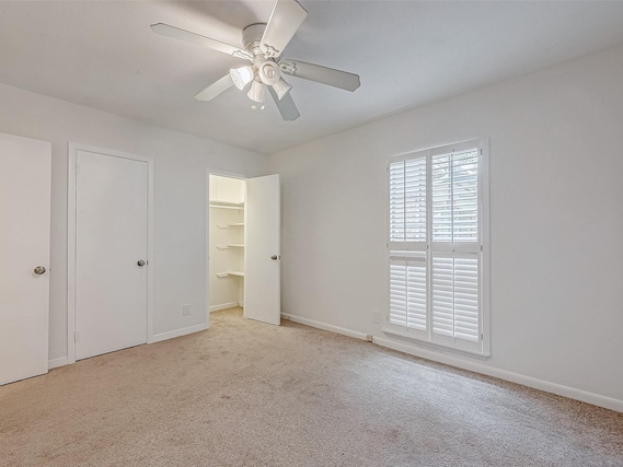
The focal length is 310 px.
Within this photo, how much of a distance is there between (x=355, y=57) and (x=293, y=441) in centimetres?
254

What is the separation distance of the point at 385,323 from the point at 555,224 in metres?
1.79

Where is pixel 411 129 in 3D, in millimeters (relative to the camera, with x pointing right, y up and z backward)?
(1023, 1068, -3150)

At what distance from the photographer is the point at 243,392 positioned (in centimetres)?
236

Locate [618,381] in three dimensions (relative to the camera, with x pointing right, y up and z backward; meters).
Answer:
(2.08, -1.00, -2.08)

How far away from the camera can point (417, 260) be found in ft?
10.0

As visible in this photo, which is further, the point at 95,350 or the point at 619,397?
the point at 95,350

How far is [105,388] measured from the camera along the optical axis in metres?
2.42

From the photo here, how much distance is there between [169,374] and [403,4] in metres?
3.19

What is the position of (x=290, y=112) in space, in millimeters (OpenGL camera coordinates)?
(-153, 898, -2268)

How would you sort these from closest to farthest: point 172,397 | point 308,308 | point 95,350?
point 172,397, point 95,350, point 308,308

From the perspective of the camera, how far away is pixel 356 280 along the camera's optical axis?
3.65m

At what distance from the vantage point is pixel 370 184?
3.49 meters

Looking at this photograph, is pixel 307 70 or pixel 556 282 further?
pixel 556 282

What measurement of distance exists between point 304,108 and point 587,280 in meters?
2.74

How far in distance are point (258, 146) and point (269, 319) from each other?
8.01ft

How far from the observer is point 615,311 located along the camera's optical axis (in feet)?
6.88

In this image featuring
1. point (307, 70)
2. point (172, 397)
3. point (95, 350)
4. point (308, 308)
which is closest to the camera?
point (307, 70)

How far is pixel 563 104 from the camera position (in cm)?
231

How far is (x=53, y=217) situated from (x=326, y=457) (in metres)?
3.06

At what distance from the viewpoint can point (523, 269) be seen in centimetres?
247

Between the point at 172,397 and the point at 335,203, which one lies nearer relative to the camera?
the point at 172,397

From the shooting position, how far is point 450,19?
1819 mm
